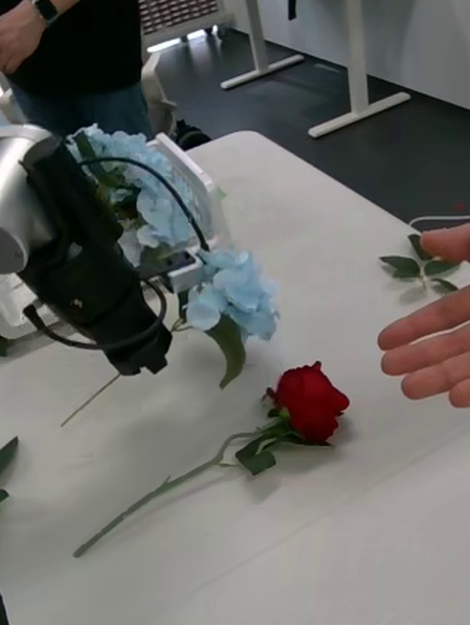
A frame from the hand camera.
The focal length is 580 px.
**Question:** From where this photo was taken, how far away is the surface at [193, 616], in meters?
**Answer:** ~0.491 meters

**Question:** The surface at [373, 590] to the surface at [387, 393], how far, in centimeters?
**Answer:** ~21.8 centimeters

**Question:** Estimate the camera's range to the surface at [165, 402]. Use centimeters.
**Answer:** ~69.1 centimeters

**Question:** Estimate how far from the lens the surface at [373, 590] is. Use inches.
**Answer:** ~18.7 inches

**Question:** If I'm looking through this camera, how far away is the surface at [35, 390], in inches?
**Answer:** ~29.9 inches

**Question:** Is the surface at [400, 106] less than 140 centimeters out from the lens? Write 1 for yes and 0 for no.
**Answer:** 0

